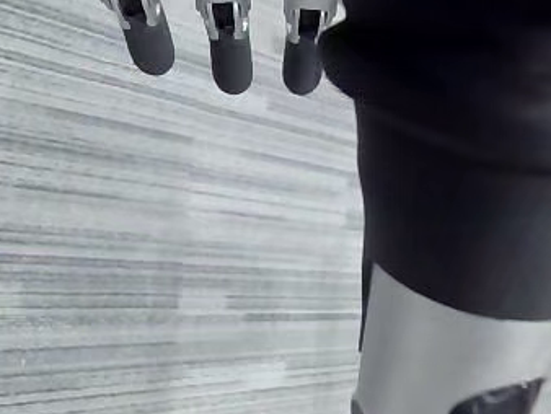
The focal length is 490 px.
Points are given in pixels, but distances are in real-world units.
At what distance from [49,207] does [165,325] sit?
201 millimetres

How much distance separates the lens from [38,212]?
0.576 m

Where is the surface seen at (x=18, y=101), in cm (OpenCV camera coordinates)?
(-28.3, -11.8, 56.1)

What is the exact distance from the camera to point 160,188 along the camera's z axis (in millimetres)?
642

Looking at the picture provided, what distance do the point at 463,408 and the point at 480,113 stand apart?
0.051m

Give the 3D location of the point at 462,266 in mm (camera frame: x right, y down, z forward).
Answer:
(26, 8, 68)

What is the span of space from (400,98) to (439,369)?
0.045 meters

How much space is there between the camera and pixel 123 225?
0.622 meters

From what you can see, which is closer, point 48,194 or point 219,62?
point 219,62

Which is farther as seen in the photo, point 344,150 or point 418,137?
point 344,150

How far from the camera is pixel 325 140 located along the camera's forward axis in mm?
776

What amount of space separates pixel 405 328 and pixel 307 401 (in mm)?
739

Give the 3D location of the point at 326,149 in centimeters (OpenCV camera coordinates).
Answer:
(8.1, -9.3, 77.6)

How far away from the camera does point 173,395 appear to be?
0.664 meters

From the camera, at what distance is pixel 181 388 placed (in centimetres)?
66.9

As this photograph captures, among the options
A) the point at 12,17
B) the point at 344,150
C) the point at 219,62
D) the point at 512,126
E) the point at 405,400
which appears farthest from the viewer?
the point at 344,150

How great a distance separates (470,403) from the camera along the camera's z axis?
3.17 inches

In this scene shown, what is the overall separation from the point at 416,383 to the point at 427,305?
0.016 meters

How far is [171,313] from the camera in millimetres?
658

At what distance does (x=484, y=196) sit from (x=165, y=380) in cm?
65.4

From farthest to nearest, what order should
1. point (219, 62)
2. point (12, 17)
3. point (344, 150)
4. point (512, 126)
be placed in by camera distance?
point (344, 150), point (12, 17), point (219, 62), point (512, 126)

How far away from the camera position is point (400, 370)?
8.4cm

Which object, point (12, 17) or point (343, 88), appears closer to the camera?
point (343, 88)
